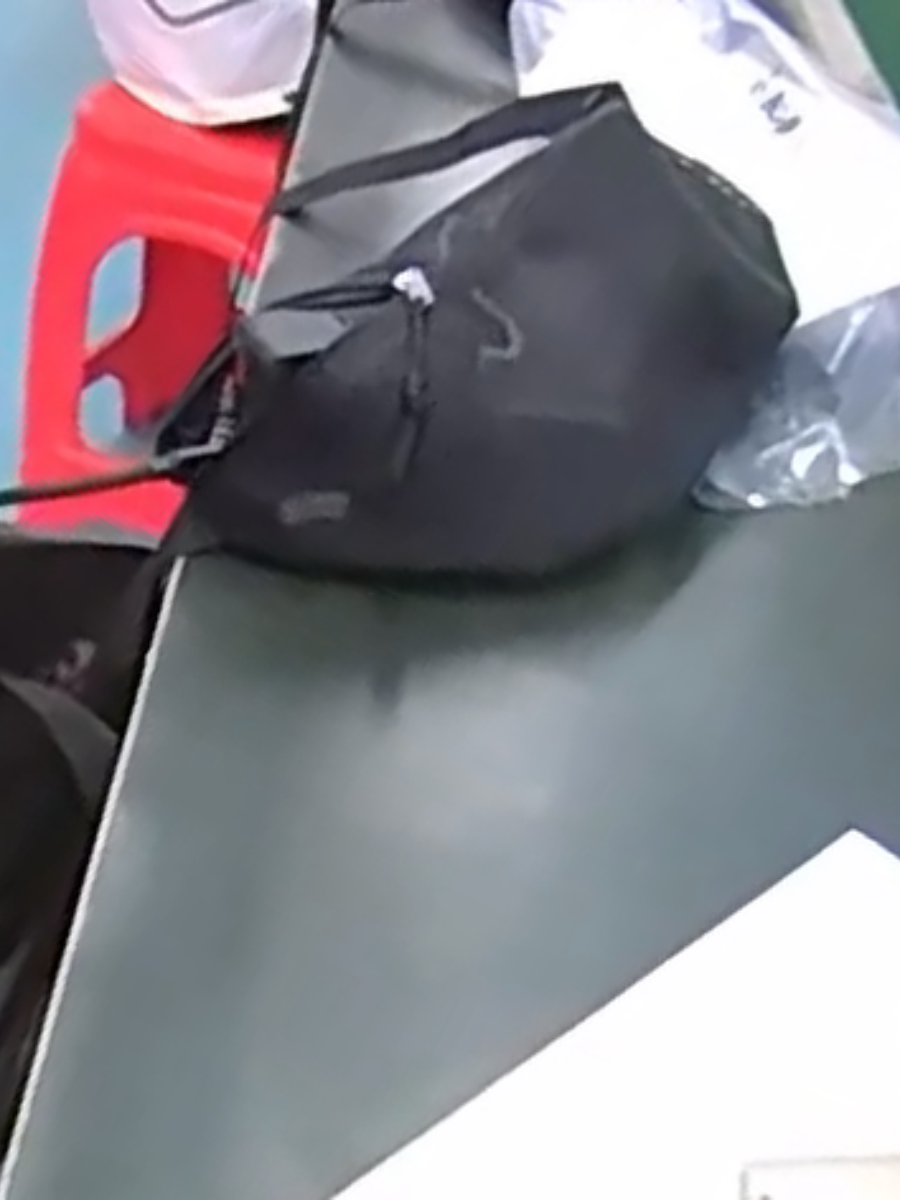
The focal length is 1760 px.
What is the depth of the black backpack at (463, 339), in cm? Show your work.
Endpoints: (235, 331), (785, 331)
True size ≈ 20.5 cm
Apparent size = 785 - 235 = 550 px
Distance = focal length · true size / apparent size = 1760 · 20.5 / 550 = 65.6 cm
